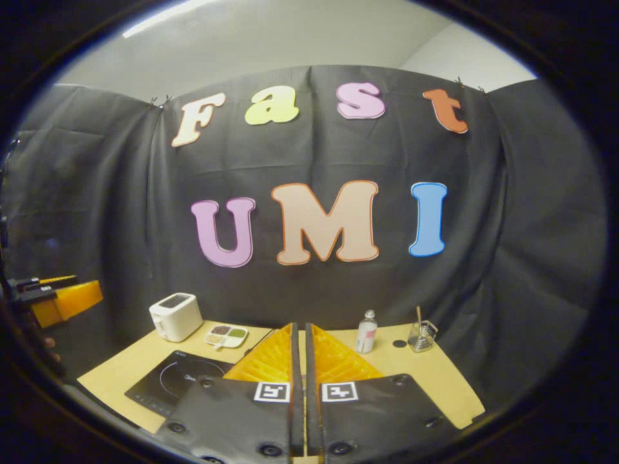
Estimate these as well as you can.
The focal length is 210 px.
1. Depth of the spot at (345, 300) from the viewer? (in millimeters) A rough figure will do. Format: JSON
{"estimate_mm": 752}
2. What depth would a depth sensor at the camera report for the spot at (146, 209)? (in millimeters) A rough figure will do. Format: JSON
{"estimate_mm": 743}
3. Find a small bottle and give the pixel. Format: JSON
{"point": [365, 332]}
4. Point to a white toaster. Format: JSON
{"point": [175, 316]}
